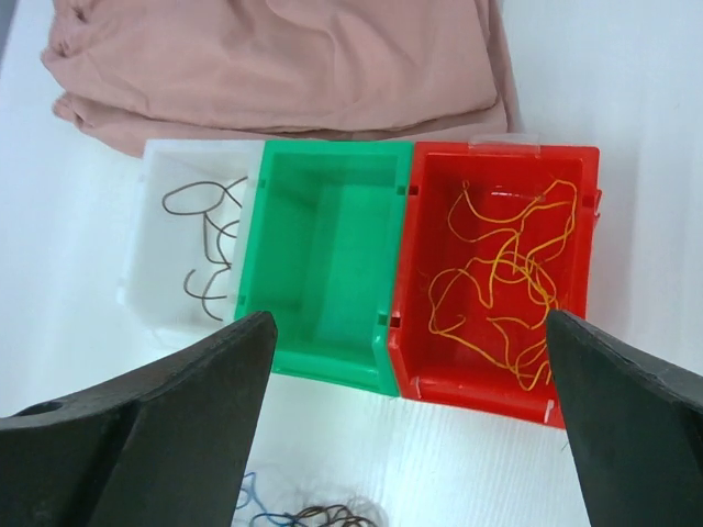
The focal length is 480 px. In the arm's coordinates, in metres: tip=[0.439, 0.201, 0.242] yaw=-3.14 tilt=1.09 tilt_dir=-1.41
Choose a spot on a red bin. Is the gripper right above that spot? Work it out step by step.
Red bin: at (476, 390)
Spot straight below the gripper: (496, 338)
Offset right in the picture ≈ -0.010 m
Offset up in the picture ≈ -0.035 m
Picture right, in the arm's axes = (cos(yaw), sin(yaw)) = (cos(-3.14), sin(-3.14)) = (-1.000, -0.002)
Picture up, in the arm's axes = (-sin(yaw), cos(yaw)) = (0.002, -1.000)
Move = offset right · picture right + offset up · picture up = -0.010 · (-1.000, -0.002) + (-0.035) · (0.002, -1.000) = (0.010, 0.035) m
Goal = tip + move = (0.439, 0.201) + (0.010, 0.035) = (0.449, 0.236) m
Length of the move = √(0.010² + 0.035²) = 0.036 m
Lined up (within 0.02 m)? 0.036 ≥ 0.02, so no
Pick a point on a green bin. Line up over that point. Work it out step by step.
Green bin: at (322, 264)
Spot straight below the gripper: (496, 338)
Offset right in the picture ≈ -0.151 m
Offset up in the picture ≈ 0.066 m
Picture right, in the arm's axes = (cos(yaw), sin(yaw)) = (cos(-3.14), sin(-3.14)) = (-1.000, -0.002)
Picture up, in the arm's axes = (-sin(yaw), cos(yaw)) = (0.002, -1.000)
Move = offset right · picture right + offset up · picture up = -0.151 · (-1.000, -0.002) + 0.066 · (0.002, -1.000) = (0.151, -0.066) m
Goal = tip + move = (0.439, 0.201) + (0.151, -0.066) = (0.590, 0.135) m
Length of the move = √(0.151² + (-0.066)²) = 0.165 m
Lined up already (within 0.02 m)? 0.165 ≥ 0.02, so no
